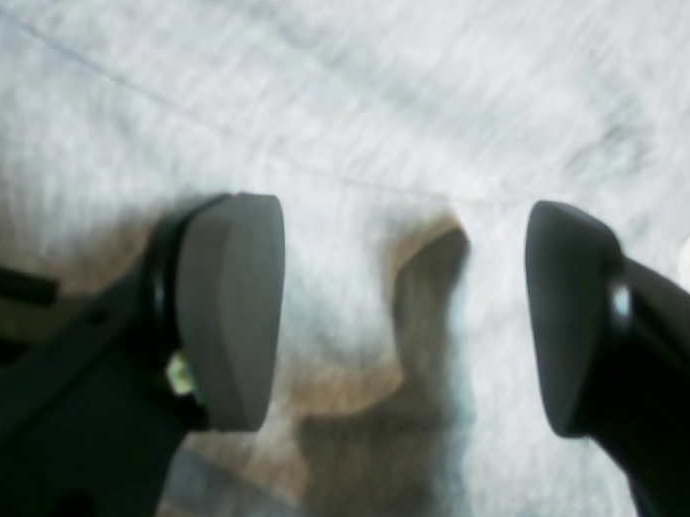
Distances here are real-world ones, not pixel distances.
The segment joining the spot at (x=683, y=298) and the spot at (x=326, y=464) has a length of 0.098m.
The distance from the spot at (x=572, y=80) to the spot at (x=258, y=360) is 0.109m.
Looking at the spot at (x=683, y=298) and the spot at (x=572, y=80), the camera sits closer to the spot at (x=683, y=298).
From where the picture was taken, the spot at (x=104, y=135) is about 0.114m away.
The distance from the camera to the spot at (x=258, y=360) comes out to 0.097m.
Judging by eye, the spot at (x=514, y=412) is 0.154m from the camera.
The spot at (x=514, y=412) and the spot at (x=104, y=135) are 0.125m apart.
Looking through the camera, the spot at (x=402, y=49) is about 0.127m away.
